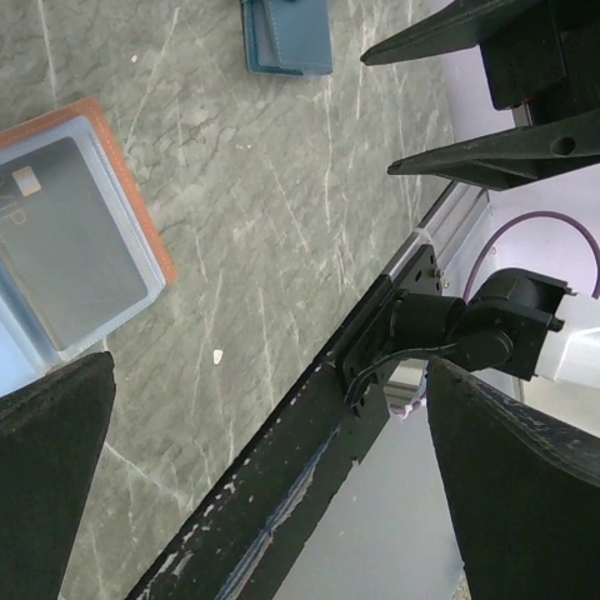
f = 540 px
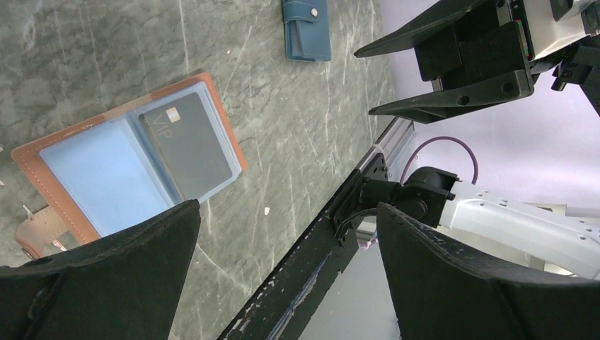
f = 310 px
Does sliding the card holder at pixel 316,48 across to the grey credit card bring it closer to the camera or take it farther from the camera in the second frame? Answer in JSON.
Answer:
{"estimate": "closer"}
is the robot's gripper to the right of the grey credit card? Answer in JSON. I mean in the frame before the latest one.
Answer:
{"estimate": true}
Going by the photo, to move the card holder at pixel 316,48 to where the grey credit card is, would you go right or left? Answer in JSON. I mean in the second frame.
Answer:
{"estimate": "left"}
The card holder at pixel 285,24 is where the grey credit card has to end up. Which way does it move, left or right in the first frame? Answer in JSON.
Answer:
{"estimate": "right"}
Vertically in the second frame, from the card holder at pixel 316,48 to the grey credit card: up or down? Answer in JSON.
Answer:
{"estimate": "down"}
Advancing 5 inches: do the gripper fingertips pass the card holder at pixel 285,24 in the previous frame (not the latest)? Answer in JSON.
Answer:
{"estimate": false}
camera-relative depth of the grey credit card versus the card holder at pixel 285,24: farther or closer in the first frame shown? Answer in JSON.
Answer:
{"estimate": "closer"}
